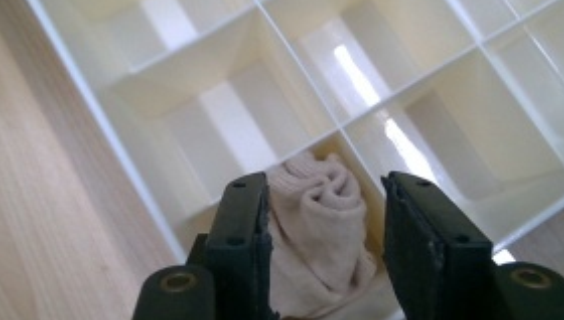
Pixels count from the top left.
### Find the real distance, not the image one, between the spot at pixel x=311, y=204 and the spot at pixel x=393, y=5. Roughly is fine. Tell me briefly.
Roughly 4 inches.

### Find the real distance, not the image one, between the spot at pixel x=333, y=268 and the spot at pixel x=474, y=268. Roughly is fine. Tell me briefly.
Roughly 3 inches.

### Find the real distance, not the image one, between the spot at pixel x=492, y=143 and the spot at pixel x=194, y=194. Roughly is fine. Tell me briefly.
Roughly 5 inches.

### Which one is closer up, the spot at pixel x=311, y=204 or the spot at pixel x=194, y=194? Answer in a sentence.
The closer one is the spot at pixel x=311, y=204.

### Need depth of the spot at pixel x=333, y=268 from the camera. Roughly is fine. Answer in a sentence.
The spot at pixel x=333, y=268 sits about 6 inches away.

